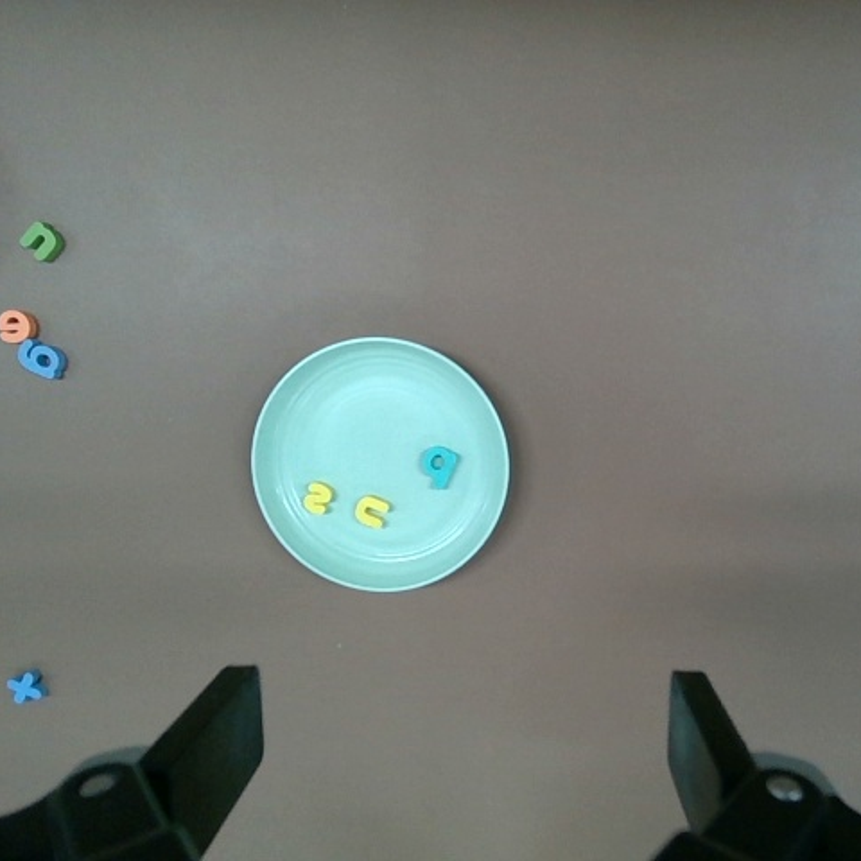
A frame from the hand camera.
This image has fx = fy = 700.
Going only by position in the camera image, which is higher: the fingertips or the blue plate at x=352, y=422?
the blue plate at x=352, y=422

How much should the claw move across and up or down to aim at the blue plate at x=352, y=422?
left: 115 mm / up: 24 mm

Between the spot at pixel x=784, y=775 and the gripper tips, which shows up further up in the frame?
the gripper tips

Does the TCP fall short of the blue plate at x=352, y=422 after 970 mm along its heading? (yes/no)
no

